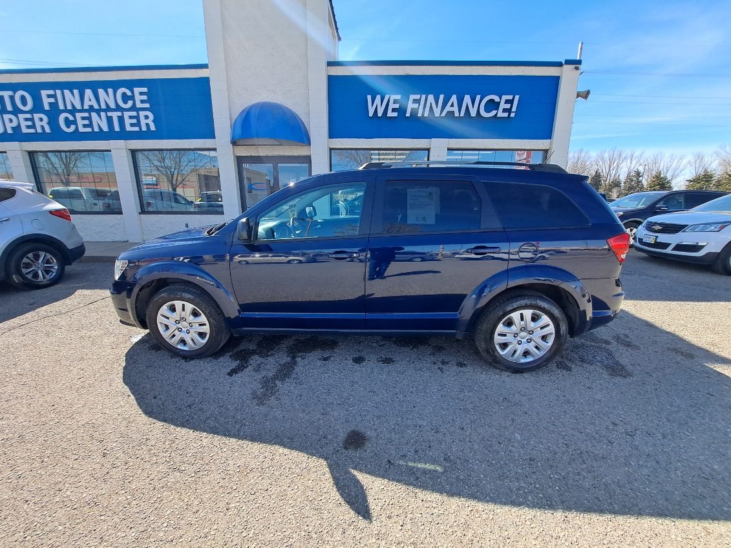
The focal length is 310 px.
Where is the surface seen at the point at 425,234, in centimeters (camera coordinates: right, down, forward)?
(53, -35, 277)

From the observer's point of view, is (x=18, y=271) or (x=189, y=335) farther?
(x=18, y=271)

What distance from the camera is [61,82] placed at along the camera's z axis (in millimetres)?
8352

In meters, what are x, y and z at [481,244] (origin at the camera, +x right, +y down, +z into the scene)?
(1.02, -0.26, 2.73)

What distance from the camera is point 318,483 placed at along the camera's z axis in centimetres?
182

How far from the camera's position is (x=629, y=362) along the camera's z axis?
309cm

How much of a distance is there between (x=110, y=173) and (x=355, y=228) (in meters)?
10.0

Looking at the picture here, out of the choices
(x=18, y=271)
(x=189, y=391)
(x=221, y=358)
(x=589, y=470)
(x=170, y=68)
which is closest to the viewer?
(x=589, y=470)

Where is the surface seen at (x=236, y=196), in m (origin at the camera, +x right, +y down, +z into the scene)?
(-3.63, -2.20, 8.81)

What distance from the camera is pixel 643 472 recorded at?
1868 mm

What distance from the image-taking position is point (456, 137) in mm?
8484

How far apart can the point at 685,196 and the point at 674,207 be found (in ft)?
1.55

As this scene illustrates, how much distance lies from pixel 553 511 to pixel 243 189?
30.5 ft

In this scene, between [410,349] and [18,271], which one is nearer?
[410,349]

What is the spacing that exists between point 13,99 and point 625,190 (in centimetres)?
6154

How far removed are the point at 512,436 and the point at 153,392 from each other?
2.84 meters

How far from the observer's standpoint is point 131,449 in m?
2.05

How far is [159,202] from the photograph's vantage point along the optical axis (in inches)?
367

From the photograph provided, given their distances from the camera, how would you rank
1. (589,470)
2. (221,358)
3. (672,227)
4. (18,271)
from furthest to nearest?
(672,227) > (18,271) > (221,358) > (589,470)

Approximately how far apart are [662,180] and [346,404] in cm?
4884

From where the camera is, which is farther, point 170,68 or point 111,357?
point 170,68

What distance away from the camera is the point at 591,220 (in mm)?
2785

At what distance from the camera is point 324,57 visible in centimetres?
808
